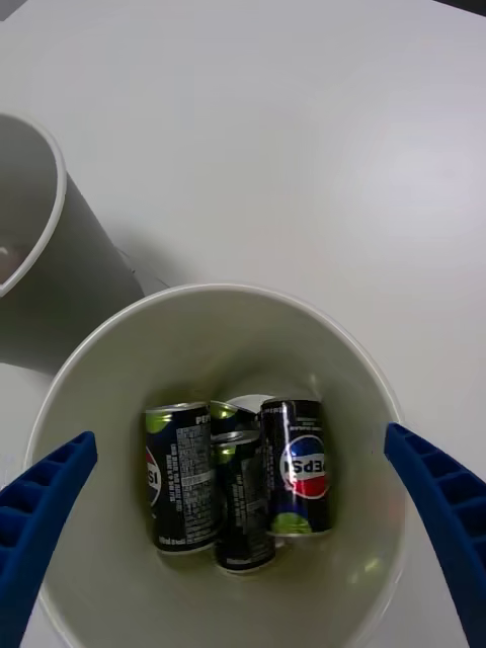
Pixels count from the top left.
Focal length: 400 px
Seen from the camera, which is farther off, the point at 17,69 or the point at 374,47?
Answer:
point at 17,69
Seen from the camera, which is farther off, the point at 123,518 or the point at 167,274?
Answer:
point at 167,274
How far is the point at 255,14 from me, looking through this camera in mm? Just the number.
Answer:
642
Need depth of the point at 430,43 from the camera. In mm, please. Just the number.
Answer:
563
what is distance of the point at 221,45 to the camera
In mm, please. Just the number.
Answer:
629
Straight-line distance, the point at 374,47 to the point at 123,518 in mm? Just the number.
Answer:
685
